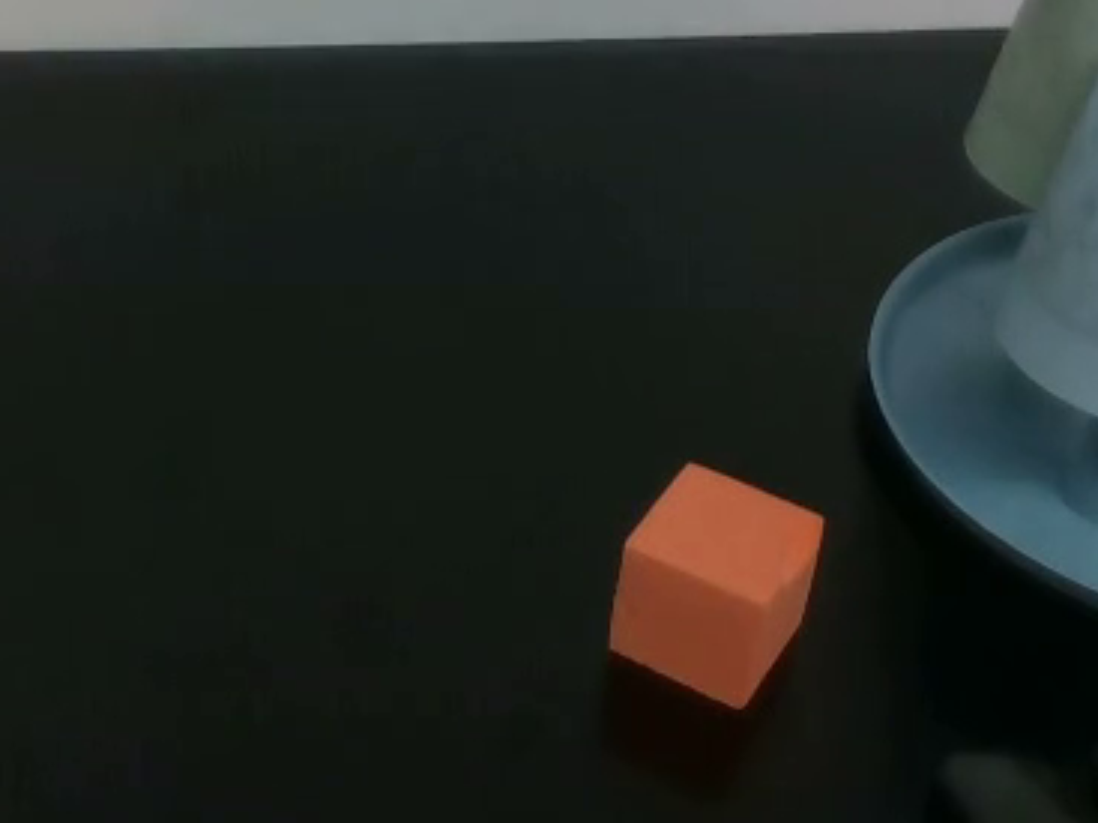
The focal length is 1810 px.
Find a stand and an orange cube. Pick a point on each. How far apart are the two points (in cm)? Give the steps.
Stand: pixel (964, 465), depth ≈ 50.3 cm
Orange cube: pixel (722, 585), depth ≈ 42.4 cm
Offset in the image plane ≈ 8.6 cm
Depth offset = 50.3 − 42.4 = 7.9 cm
Total distance = √(offset in the image plane² + depth offset²) = √(8.6² + 7.9²) = 11.7 cm
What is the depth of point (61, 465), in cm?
50.3
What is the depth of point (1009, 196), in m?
0.58
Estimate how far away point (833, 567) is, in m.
0.48
